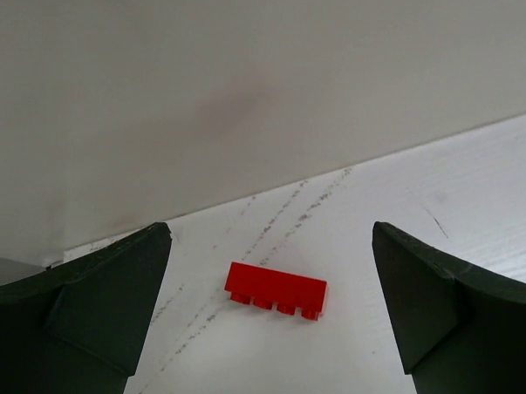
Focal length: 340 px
Please check if the fingers are aligned to the red plastic brick near column 268, row 287 within 1.4 in. Answer: No.
Compute the distance along the gripper's forward axis from the finger tips to the red plastic brick near column 268, row 287. Answer: 0.4 in.
